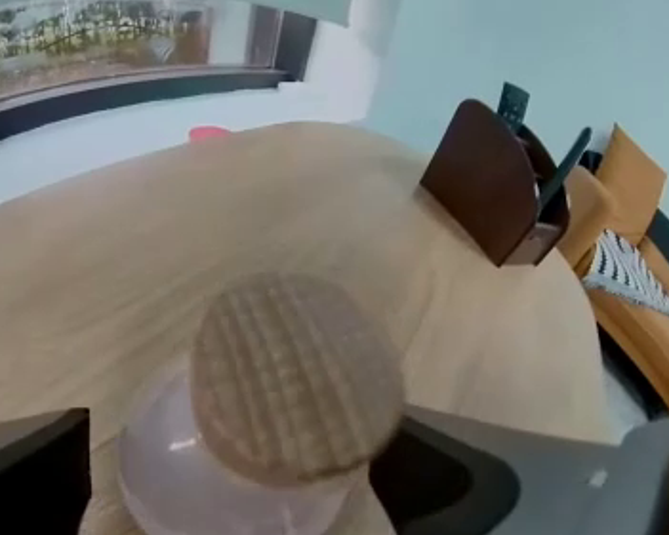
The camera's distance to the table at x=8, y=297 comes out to 0.095 m.
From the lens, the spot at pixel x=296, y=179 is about 0.289 m away.
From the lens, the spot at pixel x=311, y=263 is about 0.208 m away.
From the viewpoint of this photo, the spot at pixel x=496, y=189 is 0.300 m away.
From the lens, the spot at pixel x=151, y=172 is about 0.221 m away.
